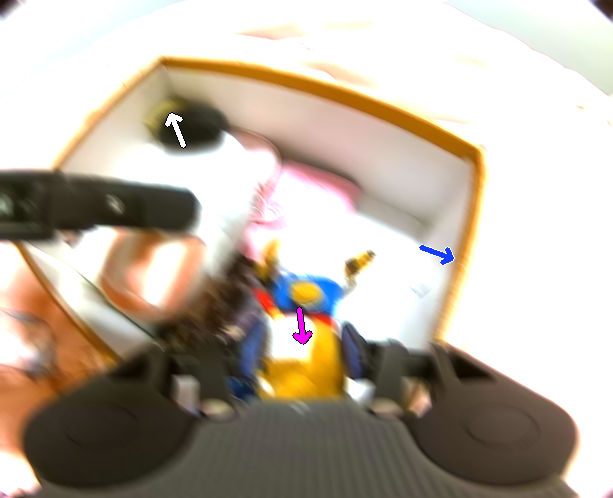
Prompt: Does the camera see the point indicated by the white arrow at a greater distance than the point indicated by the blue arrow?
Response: no

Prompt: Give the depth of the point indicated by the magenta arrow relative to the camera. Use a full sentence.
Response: In this image, the depth of the point indicated by the magenta arrow is roughly 5 inches.

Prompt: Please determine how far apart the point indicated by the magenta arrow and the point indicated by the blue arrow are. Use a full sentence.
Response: The actual distance between the point indicated by the magenta arrow and the point indicated by the blue arrow is close to 4 inches.

